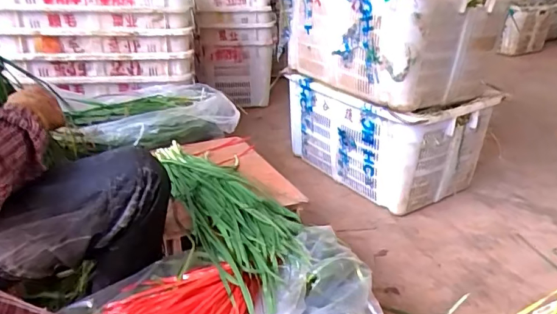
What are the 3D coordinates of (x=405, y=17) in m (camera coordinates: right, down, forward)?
(0.320, -0.349, 1.181)

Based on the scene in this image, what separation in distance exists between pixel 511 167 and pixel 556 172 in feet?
0.535

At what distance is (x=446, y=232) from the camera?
1484mm

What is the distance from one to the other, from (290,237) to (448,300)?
1.802 feet

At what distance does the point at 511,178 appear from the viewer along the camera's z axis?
189.4 cm

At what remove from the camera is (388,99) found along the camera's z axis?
1.325 meters

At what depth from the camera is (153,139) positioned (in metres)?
1.270

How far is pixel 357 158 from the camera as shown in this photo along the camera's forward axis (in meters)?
1.550

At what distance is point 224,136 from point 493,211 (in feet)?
3.253

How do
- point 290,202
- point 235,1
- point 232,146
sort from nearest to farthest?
point 290,202
point 232,146
point 235,1

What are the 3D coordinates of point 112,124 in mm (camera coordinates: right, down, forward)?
(-449, -89, 1269)

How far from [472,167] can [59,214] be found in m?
1.345

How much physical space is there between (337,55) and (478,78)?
44.3 cm

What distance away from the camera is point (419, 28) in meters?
1.175

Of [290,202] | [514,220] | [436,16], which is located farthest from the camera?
[514,220]

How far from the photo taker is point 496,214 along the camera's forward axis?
162.5 cm

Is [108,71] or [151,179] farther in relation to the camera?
[108,71]

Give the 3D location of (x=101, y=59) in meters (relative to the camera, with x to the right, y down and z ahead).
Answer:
(-0.585, -0.323, 1.562)

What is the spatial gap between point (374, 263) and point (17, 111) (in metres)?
0.968

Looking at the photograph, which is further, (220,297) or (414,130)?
(414,130)

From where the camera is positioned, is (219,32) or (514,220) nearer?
(514,220)

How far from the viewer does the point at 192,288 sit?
0.835 meters

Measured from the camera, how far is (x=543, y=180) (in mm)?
1816
